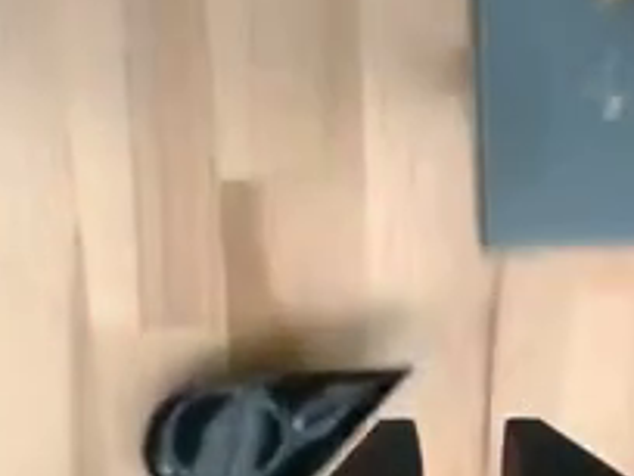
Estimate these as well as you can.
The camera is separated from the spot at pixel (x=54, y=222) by 315 millimetres.
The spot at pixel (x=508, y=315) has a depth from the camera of 306 millimetres.
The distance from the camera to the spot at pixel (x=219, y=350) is 319 millimetres.
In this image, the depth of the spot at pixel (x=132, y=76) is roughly 301 millimetres.
